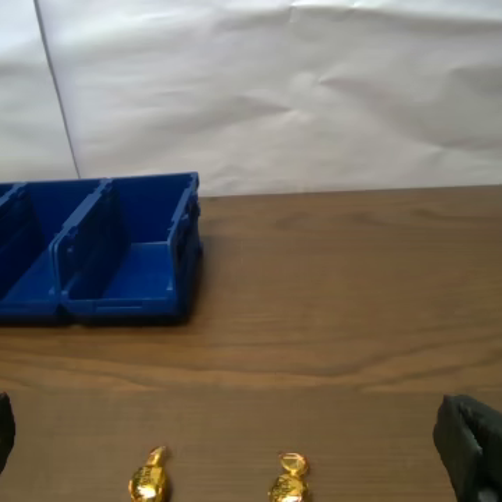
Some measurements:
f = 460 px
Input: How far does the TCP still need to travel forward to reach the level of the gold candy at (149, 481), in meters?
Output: 0.090m from the fingertips.
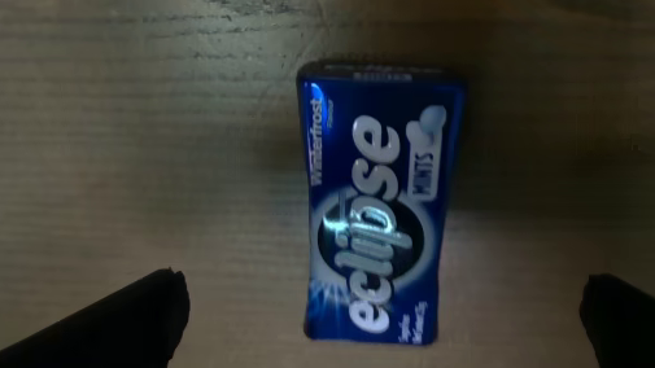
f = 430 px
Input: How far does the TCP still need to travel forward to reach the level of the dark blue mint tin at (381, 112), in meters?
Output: 0.013m from the fingertips.
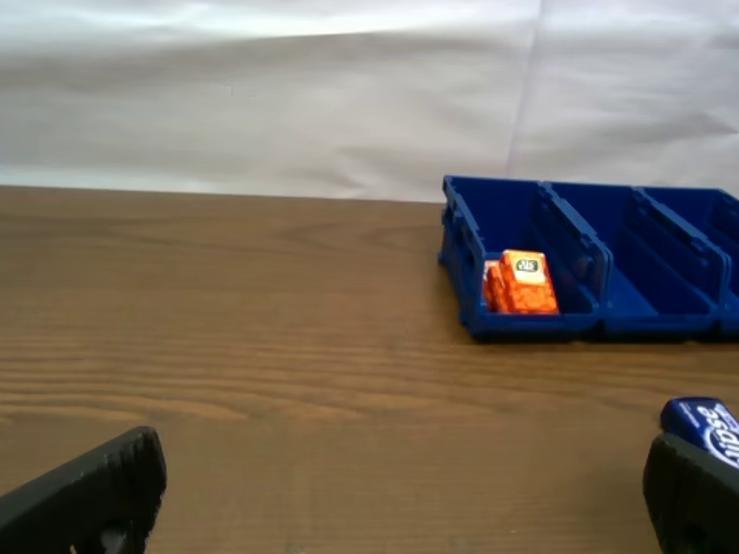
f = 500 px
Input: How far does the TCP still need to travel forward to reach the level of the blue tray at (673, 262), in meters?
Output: 0.338m from the fingertips.
